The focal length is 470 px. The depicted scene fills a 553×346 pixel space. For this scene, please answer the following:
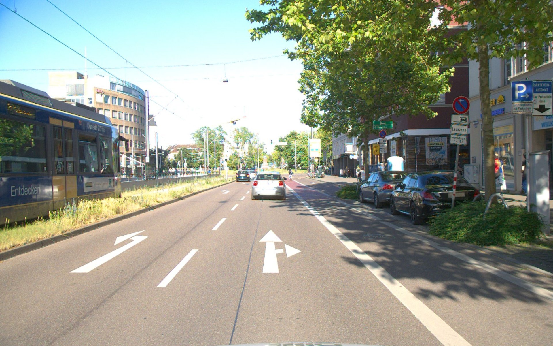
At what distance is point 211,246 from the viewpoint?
9.11 m

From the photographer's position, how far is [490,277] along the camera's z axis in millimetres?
6753

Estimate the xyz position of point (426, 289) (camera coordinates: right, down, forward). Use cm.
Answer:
(188, 146, 602)

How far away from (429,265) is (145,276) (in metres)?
4.47

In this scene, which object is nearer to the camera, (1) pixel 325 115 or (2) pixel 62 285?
(2) pixel 62 285

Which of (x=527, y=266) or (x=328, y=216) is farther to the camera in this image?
(x=328, y=216)

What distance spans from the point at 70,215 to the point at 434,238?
8.82 m

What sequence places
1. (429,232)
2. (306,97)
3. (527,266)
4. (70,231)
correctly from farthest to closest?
(306,97) > (429,232) > (70,231) > (527,266)

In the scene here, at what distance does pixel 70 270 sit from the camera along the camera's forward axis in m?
6.91

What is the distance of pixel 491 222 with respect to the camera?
32.5ft

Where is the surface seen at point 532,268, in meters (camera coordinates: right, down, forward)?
(4.01, 1.49, 7.40)

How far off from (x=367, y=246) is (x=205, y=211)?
8.73m

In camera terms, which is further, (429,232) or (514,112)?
(429,232)

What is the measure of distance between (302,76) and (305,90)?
4.79 feet

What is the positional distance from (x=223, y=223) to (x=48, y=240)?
15.5 feet

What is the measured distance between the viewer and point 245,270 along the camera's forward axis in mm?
7011

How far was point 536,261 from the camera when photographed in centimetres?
783

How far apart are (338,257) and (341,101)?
62.3ft

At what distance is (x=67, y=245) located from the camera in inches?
360

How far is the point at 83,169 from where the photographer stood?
1419 centimetres

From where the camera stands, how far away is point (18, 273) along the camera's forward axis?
6.70 metres

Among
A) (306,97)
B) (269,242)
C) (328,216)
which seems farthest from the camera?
(306,97)

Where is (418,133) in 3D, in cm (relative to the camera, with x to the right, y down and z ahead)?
(1148, -294, 3895)
